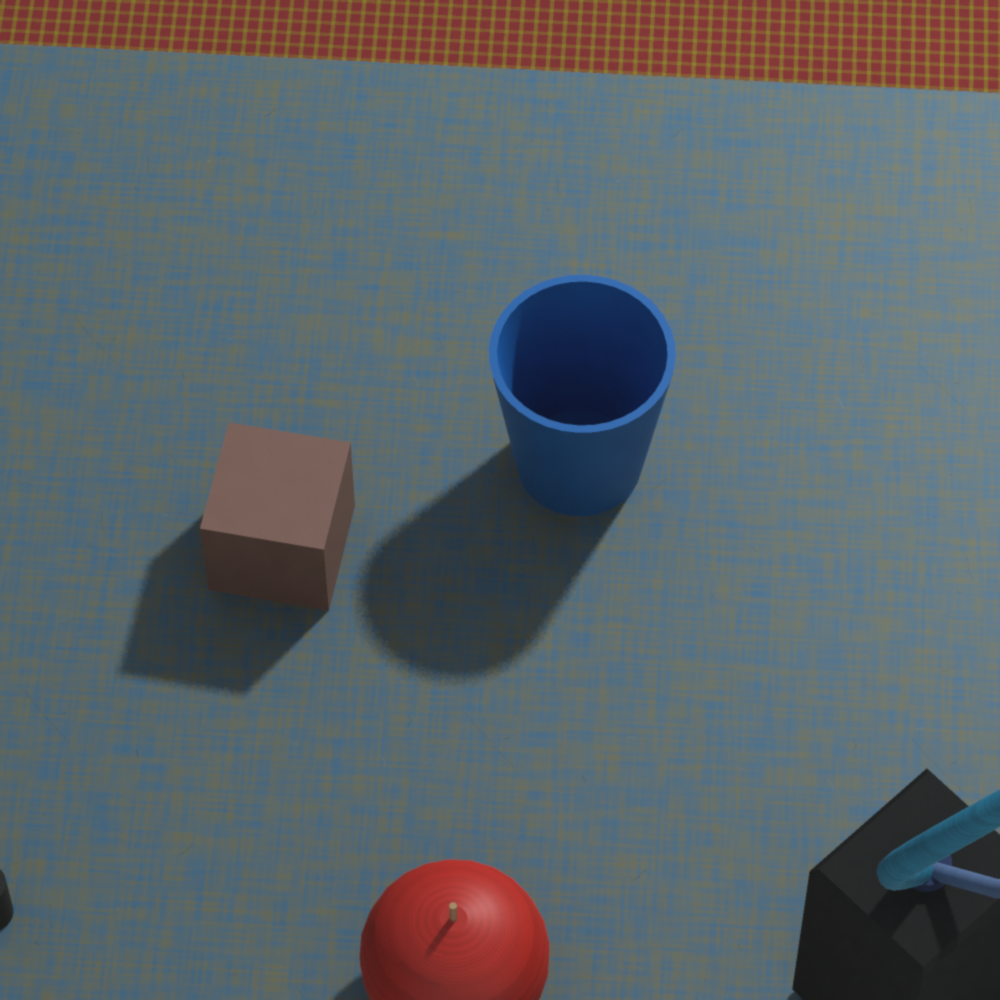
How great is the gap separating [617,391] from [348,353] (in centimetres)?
10.8

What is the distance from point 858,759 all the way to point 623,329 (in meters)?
0.179

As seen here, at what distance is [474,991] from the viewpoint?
1349 millimetres

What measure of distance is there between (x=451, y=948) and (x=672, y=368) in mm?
232

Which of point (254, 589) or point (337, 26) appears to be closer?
point (254, 589)

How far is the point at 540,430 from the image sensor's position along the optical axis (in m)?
1.438

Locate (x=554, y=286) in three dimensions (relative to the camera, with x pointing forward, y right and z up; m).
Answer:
(1.462, 0.020, 0.077)

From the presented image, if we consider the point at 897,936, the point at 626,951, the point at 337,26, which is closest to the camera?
the point at 897,936

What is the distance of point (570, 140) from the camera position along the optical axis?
158.8 centimetres

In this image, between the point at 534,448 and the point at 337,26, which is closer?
the point at 534,448

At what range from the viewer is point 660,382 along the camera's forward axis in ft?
4.727

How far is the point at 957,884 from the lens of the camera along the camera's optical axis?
1302 mm

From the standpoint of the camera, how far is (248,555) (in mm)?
1457

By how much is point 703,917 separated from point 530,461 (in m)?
0.180

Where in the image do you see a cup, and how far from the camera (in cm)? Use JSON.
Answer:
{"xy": [581, 379], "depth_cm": 150.6}

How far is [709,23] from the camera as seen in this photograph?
2.722 metres

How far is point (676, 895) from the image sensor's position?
142.3cm

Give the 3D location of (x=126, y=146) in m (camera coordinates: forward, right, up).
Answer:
(1.587, -0.147, 0.139)
